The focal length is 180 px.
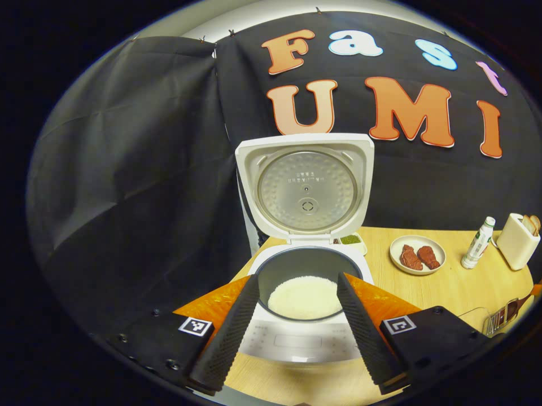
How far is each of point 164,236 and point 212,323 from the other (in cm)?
71.4

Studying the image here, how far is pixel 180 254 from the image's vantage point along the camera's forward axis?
0.725 m

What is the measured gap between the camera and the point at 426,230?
0.519 m

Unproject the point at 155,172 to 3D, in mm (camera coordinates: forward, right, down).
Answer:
(586, -448, -132)

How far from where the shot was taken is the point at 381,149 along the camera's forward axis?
530 millimetres

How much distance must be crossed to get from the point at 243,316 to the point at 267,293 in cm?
30.3

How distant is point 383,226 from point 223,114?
3.326 feet

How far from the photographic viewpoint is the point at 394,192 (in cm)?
55.3

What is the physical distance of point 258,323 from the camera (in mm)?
212

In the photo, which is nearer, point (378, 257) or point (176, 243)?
point (378, 257)

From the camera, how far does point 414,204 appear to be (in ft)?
1.709

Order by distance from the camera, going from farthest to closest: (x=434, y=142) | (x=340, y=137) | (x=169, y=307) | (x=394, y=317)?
(x=169, y=307)
(x=434, y=142)
(x=340, y=137)
(x=394, y=317)

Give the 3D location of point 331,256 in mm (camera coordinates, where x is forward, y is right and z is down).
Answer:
(356, 128, 131)

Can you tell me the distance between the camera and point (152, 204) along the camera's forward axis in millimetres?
586

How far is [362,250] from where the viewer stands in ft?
1.738

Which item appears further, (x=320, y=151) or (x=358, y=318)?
(x=320, y=151)

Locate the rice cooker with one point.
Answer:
[304,316]

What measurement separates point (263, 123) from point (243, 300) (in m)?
0.903
